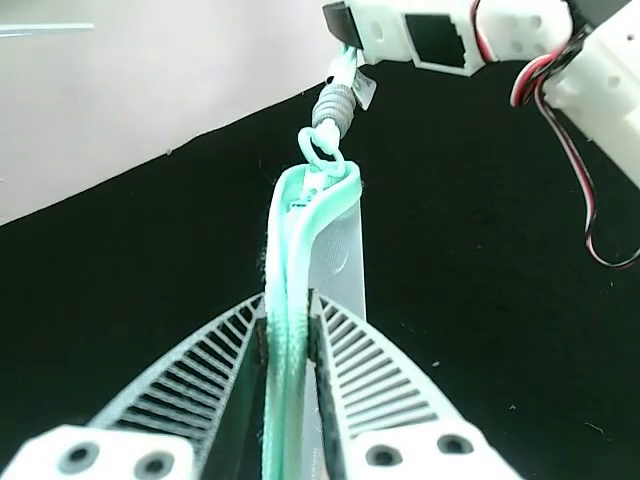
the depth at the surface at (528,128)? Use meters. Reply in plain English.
Looks like 0.468 meters.
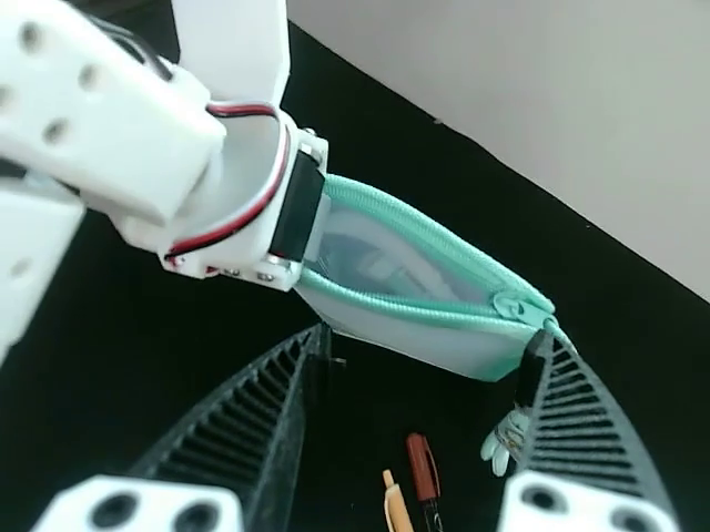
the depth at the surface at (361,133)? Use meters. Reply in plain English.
Looks like 0.545 meters.
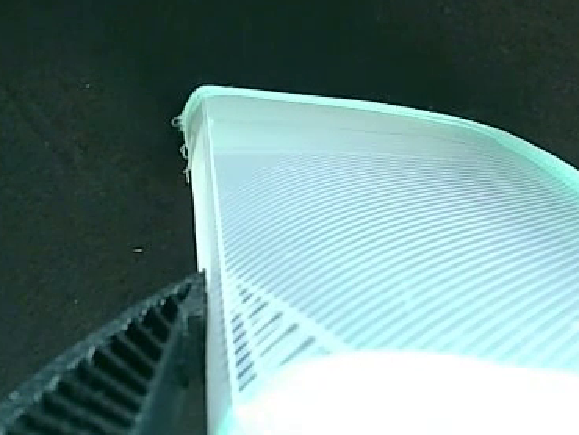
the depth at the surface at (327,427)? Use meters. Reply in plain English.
Looks like 0.091 meters.
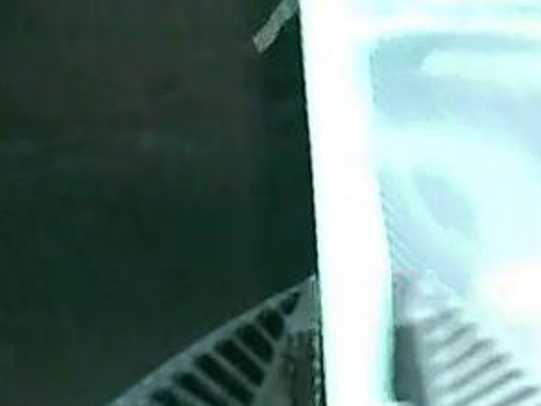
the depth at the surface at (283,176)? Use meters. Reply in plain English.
Looks like 0.178 meters.
